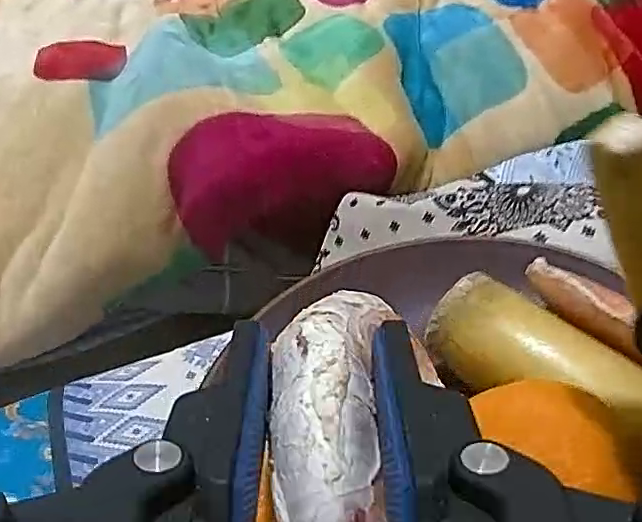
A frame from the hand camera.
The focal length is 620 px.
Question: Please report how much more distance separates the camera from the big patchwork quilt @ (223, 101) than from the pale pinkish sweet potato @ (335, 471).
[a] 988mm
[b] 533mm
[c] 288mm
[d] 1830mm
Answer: [c]

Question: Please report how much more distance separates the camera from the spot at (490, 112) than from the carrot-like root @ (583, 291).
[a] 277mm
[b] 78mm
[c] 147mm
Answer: [a]

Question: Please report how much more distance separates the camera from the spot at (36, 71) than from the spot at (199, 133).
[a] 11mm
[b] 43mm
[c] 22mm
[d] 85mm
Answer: [d]

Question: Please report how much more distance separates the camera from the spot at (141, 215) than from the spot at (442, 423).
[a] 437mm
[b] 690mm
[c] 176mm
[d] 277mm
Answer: [d]

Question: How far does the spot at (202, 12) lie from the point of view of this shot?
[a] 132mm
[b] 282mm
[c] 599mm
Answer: [c]

